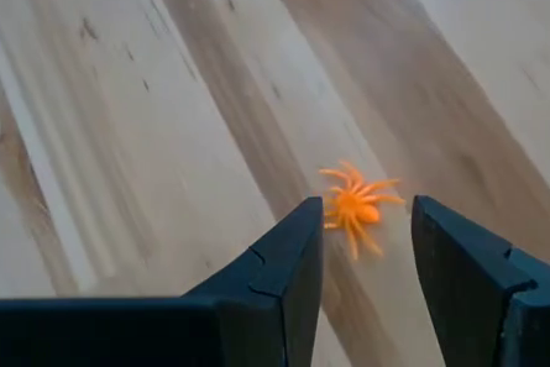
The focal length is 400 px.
Operator: Exercise: find the lateral displacement from the fingertips to the orange spider at column 354, row 210. I need it in centimeters.
Robot: left: 0.4 cm
Operator: What forward advance puts the fingertips level with the orange spider at column 354, row 210?
[A] 3.1 cm [B] 4.7 cm
Robot: A
